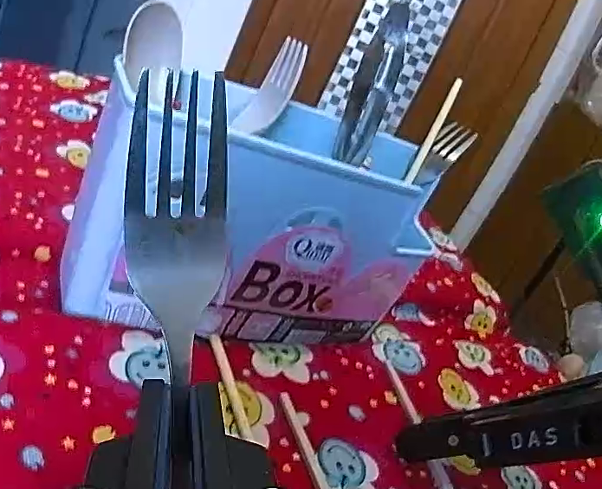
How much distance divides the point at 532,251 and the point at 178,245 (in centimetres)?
135.9

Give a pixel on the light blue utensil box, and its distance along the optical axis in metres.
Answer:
(283, 219), 0.231 metres

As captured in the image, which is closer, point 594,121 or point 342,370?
point 342,370

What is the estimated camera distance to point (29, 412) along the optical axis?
0.574ft

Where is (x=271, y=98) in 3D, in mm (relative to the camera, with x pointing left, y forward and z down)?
(12, 244, -68)

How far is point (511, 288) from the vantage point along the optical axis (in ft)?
4.472

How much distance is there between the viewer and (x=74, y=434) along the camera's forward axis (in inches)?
7.02

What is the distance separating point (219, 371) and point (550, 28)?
157.5cm

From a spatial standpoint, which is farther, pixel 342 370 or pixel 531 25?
pixel 531 25

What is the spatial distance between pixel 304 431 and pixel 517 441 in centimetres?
10.1

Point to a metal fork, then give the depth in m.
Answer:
(175, 228), 0.119 m

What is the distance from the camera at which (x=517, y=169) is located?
4.854ft

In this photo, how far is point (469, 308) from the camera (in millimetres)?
447

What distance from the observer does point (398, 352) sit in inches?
12.70

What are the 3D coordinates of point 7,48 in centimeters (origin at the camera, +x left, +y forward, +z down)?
(56.1, 89.2, -39.8)

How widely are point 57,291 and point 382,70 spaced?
0.205m

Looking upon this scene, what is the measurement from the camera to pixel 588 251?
177 millimetres

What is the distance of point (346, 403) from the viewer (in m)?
0.266
